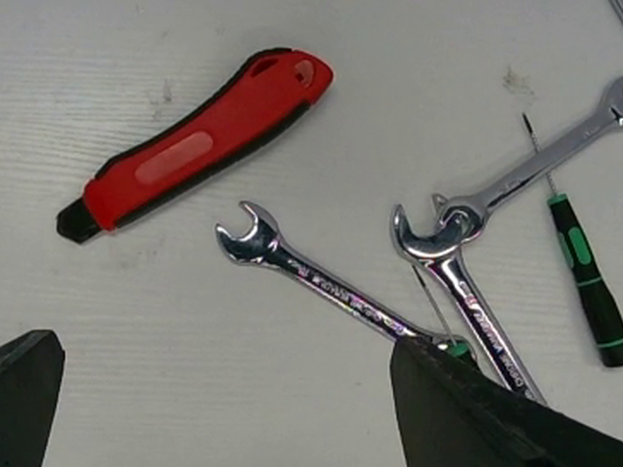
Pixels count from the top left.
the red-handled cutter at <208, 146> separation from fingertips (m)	0.202
